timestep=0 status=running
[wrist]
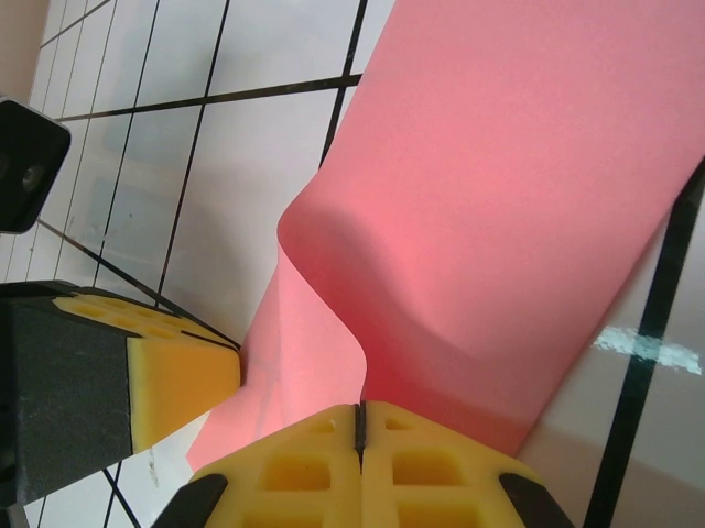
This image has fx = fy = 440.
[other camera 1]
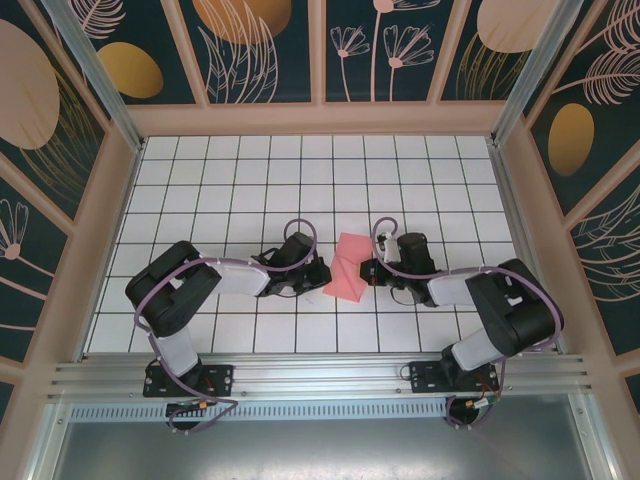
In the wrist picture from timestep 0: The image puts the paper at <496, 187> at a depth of 10.1 cm.
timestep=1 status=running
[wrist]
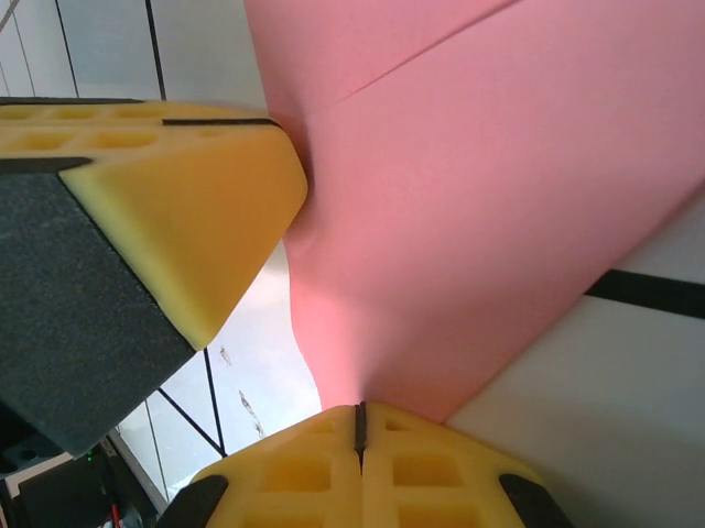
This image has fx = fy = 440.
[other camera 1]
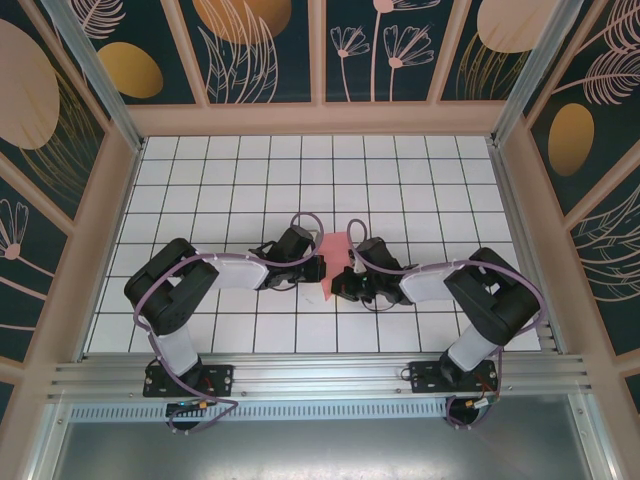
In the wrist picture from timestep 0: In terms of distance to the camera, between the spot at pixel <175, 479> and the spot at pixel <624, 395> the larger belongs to the spot at pixel <175, 479>.
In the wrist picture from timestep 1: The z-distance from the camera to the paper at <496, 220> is 6.2 cm.
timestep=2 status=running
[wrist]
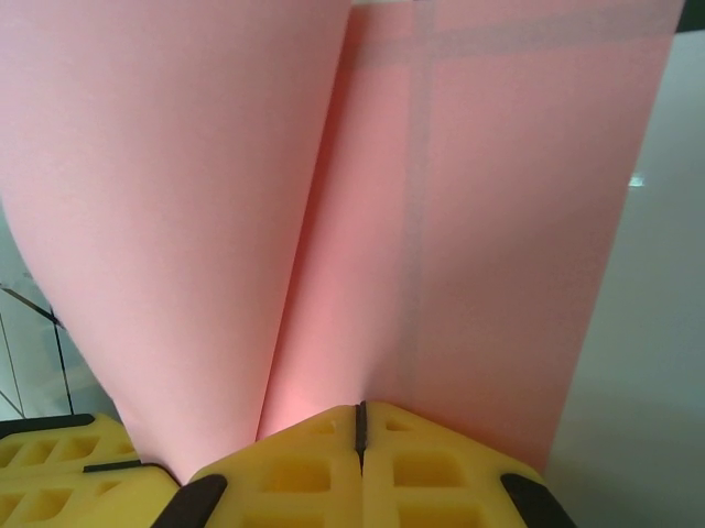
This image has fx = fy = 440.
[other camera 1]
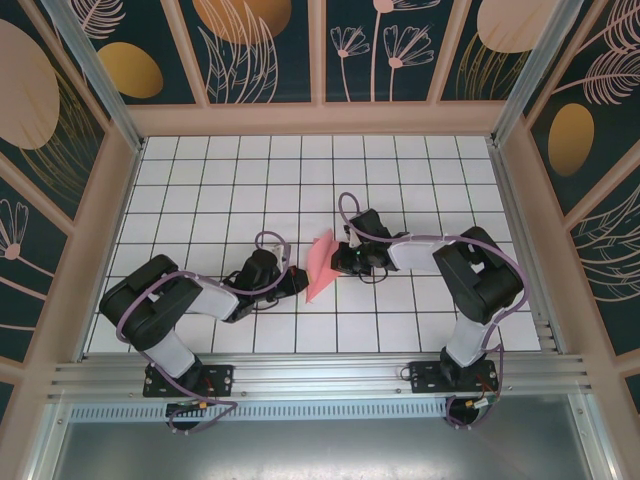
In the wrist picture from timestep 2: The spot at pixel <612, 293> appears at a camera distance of 6.0 cm.
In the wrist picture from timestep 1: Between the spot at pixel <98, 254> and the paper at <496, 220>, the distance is 5.7 cm.
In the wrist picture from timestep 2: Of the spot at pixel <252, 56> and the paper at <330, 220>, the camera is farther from the paper at <330, 220>.
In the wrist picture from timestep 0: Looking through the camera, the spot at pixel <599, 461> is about 8.0 cm away.
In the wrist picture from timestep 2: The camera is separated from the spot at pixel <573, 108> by 5.8 cm.
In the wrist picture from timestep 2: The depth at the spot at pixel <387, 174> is 7.9 cm.
